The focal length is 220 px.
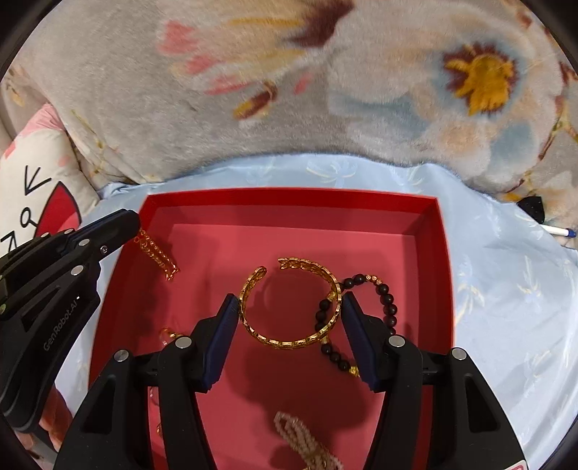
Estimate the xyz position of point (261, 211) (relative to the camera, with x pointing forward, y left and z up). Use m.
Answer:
(0.173, 0.023, 0.025)

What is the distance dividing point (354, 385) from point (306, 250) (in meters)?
0.107

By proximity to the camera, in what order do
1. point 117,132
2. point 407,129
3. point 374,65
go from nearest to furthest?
point 374,65
point 407,129
point 117,132

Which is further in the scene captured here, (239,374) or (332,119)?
(332,119)

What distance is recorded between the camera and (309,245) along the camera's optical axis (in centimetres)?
17.6

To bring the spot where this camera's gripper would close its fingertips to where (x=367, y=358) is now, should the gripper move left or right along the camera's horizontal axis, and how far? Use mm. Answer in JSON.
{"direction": "right", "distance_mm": 28}

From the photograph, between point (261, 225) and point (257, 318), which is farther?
point (261, 225)

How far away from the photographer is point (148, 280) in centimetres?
18.2

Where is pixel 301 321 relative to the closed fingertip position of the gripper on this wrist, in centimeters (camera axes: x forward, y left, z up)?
(2.1, -0.7, -1.8)

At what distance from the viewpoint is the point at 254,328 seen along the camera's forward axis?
15.3 cm

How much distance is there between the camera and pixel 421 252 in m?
0.144

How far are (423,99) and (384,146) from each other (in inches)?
2.58

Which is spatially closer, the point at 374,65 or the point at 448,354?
the point at 448,354

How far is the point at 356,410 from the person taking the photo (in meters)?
0.113

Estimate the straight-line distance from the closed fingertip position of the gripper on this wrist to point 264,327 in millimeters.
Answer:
39

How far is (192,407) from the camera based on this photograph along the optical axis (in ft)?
0.155

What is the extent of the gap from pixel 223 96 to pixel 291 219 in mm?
134

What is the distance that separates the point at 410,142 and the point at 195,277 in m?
0.228

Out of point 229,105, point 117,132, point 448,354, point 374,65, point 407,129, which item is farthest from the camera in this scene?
point 117,132

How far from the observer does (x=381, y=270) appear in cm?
15.5

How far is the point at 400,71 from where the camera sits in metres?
0.111

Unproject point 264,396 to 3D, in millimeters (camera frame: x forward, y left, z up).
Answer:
(128, 18, -106)

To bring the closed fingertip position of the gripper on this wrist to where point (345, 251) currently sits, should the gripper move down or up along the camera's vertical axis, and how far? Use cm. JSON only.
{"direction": "up", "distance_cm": 3.0}

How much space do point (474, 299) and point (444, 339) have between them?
72mm

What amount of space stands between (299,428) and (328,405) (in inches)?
1.01

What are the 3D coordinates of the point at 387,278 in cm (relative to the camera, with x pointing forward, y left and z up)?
(15.2, -7.1, -2.6)

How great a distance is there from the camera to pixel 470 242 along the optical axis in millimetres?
146
